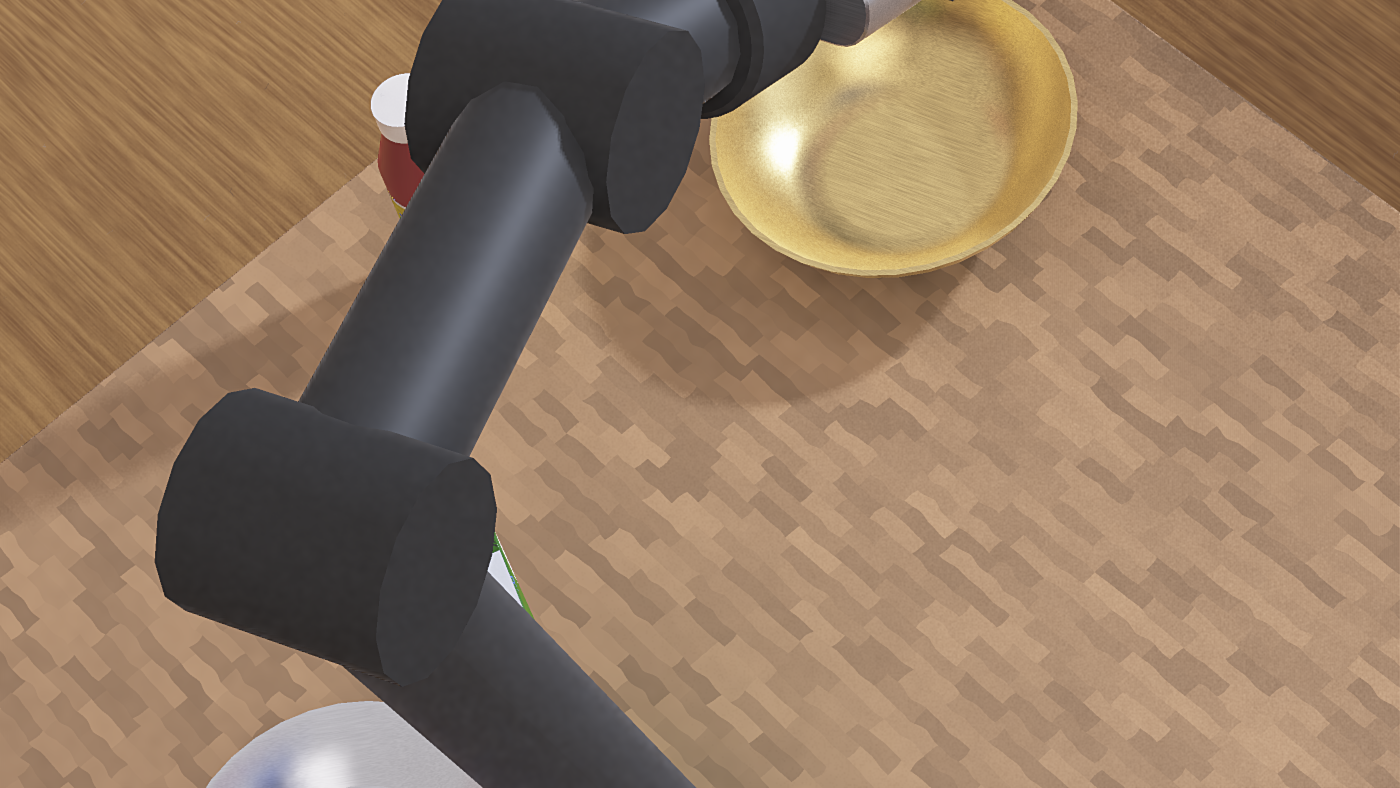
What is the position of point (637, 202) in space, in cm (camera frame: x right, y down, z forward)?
(-2.0, -6.2, 120.7)

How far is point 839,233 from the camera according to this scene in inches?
69.89

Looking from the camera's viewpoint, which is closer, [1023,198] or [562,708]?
[562,708]

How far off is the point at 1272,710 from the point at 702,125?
0.427 metres

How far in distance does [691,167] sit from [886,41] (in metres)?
0.113

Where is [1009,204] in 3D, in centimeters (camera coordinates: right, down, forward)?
(14.6, -8.9, 175.5)

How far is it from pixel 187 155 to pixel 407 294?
5.623 ft

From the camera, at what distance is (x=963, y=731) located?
162.8cm

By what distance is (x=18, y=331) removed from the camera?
2.741m

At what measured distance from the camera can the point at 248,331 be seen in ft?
5.950

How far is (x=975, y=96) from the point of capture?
1800 millimetres

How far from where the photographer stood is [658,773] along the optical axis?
1320 mm

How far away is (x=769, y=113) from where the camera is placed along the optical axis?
180.0cm

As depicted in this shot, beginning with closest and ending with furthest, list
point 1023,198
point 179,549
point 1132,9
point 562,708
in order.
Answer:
point 179,549 < point 562,708 < point 1023,198 < point 1132,9

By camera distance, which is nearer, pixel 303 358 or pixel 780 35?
pixel 780 35

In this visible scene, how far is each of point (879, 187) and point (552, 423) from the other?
19.5 centimetres

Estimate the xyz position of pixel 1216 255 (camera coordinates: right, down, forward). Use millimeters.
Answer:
(241, -65, 1736)

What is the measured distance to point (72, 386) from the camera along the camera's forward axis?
8.876ft

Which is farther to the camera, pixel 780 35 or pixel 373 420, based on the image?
pixel 780 35

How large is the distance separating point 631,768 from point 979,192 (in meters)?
0.558

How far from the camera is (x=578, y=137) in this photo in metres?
1.179

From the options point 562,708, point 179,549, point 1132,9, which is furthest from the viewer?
point 1132,9

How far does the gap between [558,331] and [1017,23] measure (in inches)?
10.41
